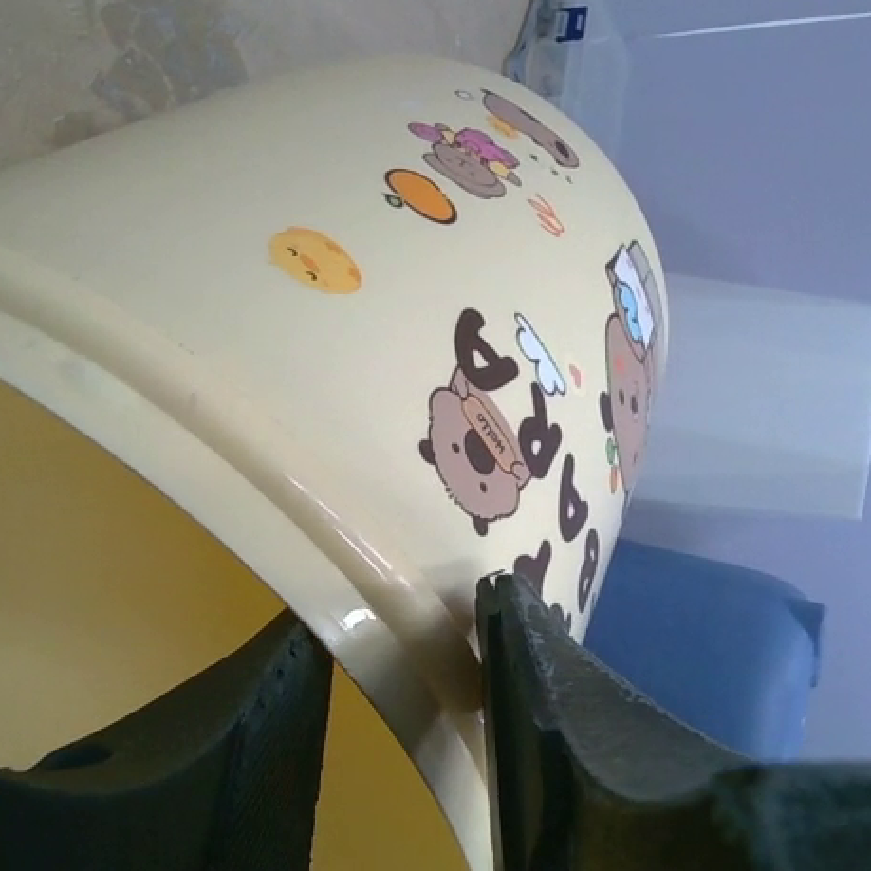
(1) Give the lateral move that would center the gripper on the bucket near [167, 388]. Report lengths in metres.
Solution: 0.033 left
